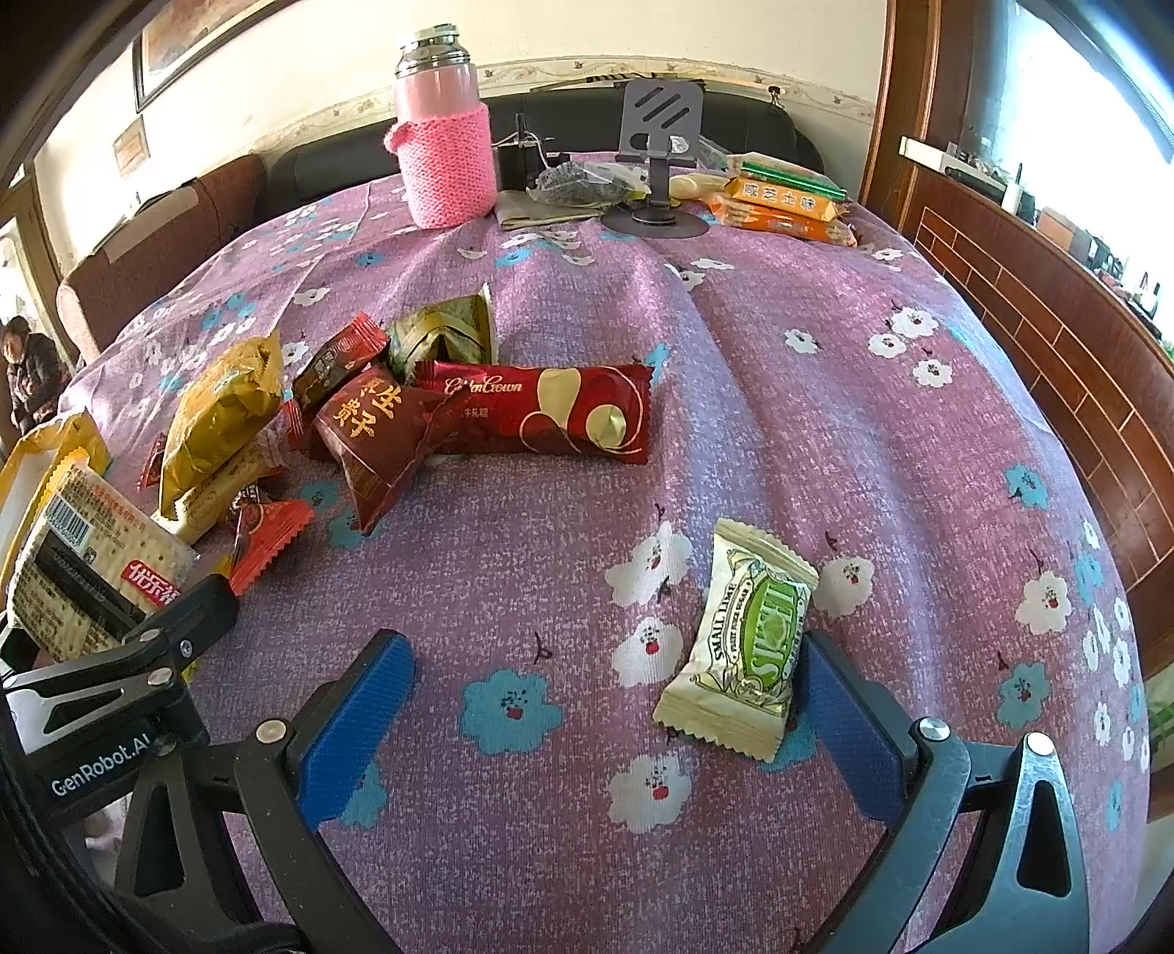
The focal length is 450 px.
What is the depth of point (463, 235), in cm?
28.0
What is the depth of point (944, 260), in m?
0.70
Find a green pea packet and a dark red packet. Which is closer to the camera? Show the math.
Green pea packet: at (731, 693), depth ≈ 9.4 cm
Dark red packet: at (519, 409), depth ≈ 14.5 cm
Comparison: 9.4 < 14.5
Answer: green pea packet
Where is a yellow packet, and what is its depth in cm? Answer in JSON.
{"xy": [234, 398], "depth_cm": 12.0}
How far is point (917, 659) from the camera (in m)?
0.10
